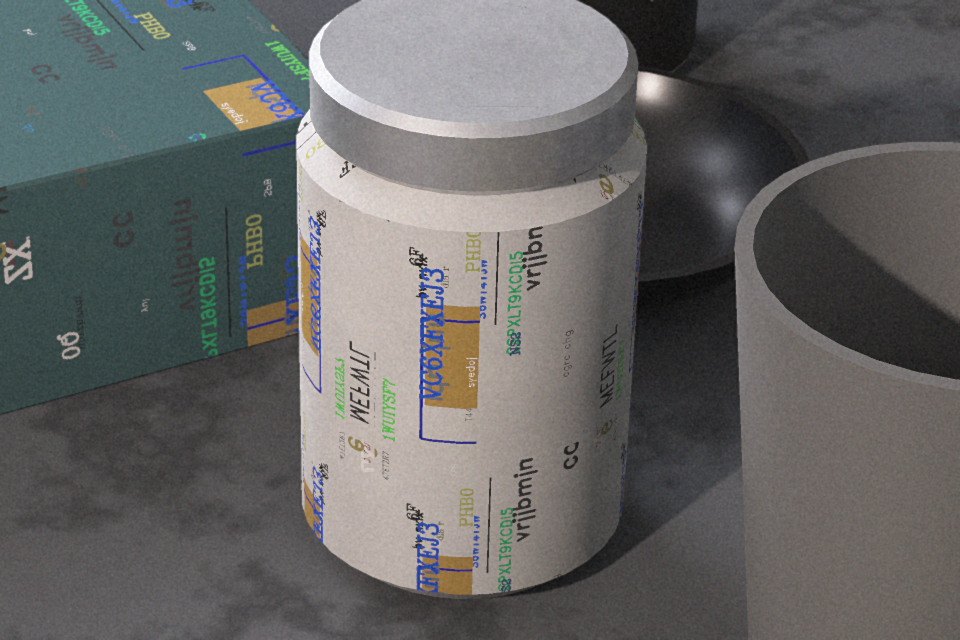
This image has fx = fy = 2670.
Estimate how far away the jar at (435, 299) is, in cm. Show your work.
Actual span ~ 6.5 cm
Endpoints: (299, 299), (636, 299)
Span in the image = 636 - 299 = 337 px
Distance from the camera = focal length * actual span / span in the image = 2670 * 6.5 / 337 = 51.5 cm
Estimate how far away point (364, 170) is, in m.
0.49
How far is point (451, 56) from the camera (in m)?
0.50
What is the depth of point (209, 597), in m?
0.54
